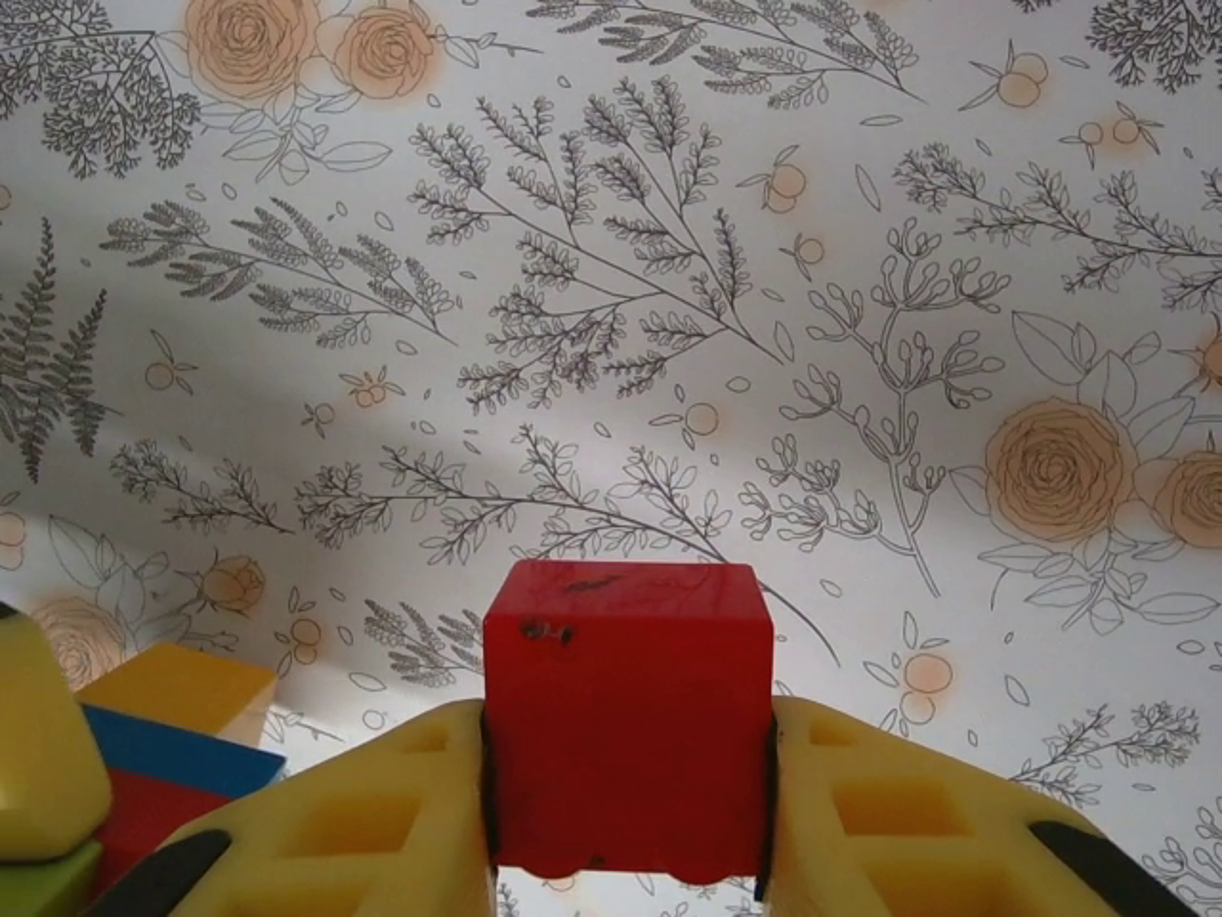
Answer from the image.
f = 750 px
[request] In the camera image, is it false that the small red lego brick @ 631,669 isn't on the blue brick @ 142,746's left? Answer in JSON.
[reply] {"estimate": "no"}
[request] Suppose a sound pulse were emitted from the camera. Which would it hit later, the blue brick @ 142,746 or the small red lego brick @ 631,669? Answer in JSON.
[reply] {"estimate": "the blue brick"}
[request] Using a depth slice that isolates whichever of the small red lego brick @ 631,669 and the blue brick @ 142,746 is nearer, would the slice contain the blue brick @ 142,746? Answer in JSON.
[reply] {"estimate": "no"}
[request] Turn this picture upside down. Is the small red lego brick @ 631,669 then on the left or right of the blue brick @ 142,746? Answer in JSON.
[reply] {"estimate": "left"}
